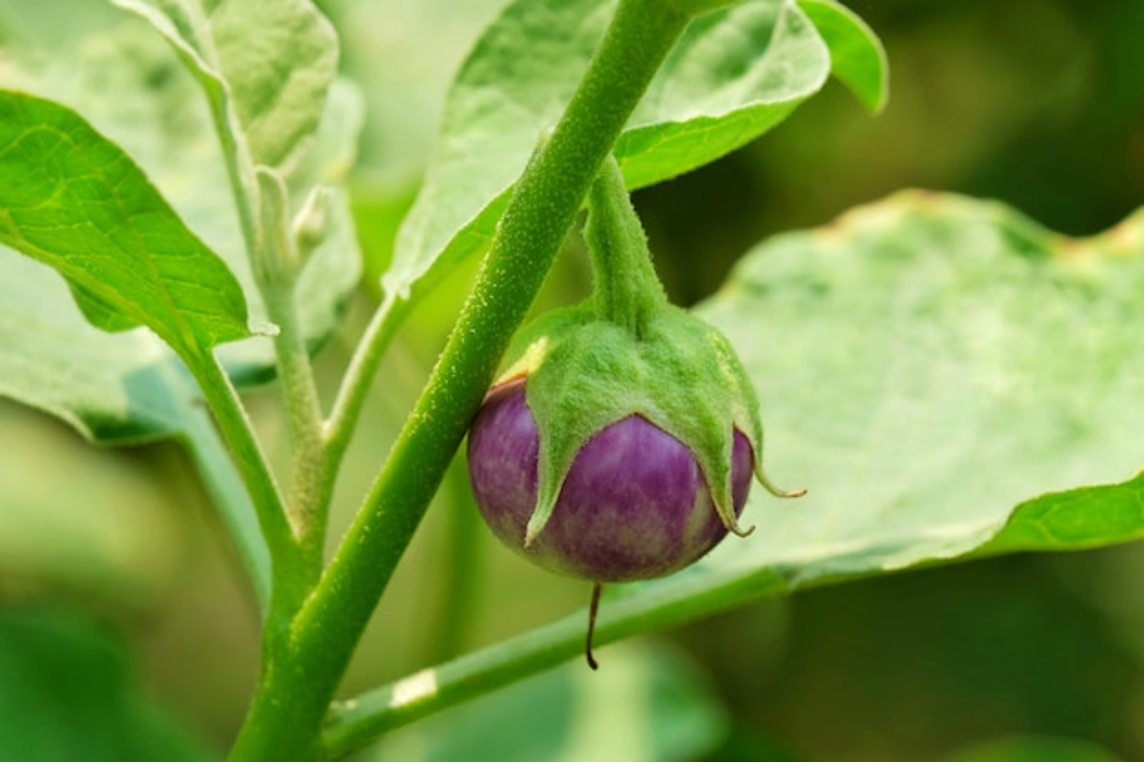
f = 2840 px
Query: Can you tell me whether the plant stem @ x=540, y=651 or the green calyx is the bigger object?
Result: The plant stem comes out bigger.
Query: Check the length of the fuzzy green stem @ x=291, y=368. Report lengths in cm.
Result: It measures roughly 6.1 cm.
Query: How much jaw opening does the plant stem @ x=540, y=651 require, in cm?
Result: Looks like 0.6 cm.
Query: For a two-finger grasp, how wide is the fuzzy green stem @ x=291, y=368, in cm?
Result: It's about 0.4 cm across.
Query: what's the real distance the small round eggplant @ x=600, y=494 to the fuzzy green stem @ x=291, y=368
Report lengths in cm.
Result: Roughly 6.6 cm.
